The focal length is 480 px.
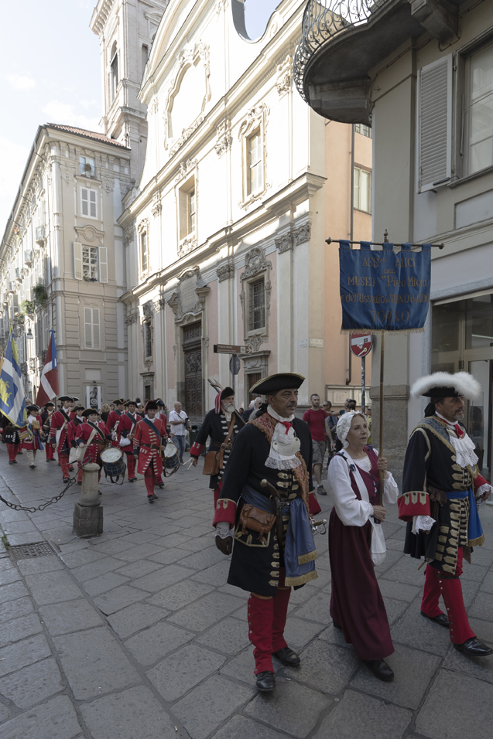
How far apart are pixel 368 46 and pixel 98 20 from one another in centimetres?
3391

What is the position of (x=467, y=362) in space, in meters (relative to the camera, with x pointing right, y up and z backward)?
(3.59, 0.11, -7.88)

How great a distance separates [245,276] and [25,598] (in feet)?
43.1

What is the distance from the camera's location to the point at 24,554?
552 centimetres

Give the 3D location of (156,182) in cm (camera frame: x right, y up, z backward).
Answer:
(-433, 901, -2307)

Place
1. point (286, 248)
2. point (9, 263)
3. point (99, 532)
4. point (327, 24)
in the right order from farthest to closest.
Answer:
point (9, 263) → point (286, 248) → point (327, 24) → point (99, 532)

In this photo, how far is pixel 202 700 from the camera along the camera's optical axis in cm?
280

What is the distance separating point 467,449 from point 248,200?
1431 cm

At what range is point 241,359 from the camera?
16027 mm

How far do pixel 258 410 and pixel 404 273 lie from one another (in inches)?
94.8

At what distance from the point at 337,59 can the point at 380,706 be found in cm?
977

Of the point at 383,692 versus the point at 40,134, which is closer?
the point at 383,692

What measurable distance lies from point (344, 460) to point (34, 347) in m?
34.3

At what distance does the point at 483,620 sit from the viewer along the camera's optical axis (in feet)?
12.1

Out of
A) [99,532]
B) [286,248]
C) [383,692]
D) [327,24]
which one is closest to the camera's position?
[383,692]

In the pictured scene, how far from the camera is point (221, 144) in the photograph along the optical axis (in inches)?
696

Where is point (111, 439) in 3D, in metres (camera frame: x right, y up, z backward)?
(-2.97, -1.54, -10.69)

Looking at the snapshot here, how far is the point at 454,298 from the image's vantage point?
7.81 meters

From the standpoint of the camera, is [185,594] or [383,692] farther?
[185,594]

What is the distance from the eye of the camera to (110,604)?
13.5 feet

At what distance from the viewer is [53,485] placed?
1031 centimetres

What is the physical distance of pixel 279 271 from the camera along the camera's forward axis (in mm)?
14568

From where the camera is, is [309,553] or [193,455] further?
[193,455]
